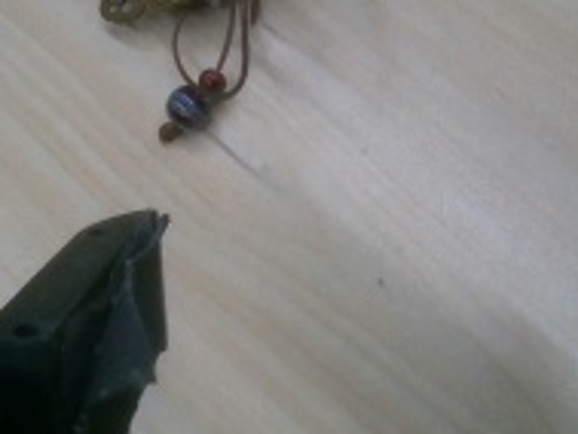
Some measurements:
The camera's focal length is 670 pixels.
The range from the camera to the spot at (169, 322) is 5.5in.
Comparing the spot at (13, 371) with the spot at (10, 145), the object at greater depth is the spot at (10, 145).
The spot at (157, 420) lies at roughly 5.3in from the camera.
Measured from the camera, the spot at (463, 423) is 5.0in away.
